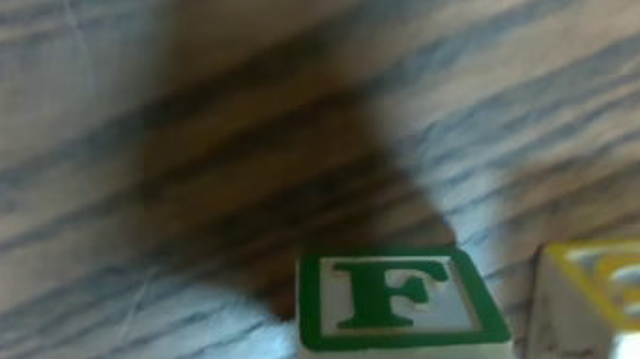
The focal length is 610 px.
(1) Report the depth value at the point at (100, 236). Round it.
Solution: approximately 4 inches
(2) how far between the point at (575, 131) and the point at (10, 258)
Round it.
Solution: approximately 4 inches
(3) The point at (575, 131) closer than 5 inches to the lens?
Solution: yes
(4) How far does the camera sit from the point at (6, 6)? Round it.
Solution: approximately 4 inches
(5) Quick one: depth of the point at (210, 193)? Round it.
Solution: approximately 4 inches
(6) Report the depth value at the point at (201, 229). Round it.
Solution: approximately 4 inches
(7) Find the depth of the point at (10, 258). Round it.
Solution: approximately 4 inches
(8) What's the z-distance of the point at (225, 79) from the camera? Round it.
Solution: approximately 4 inches
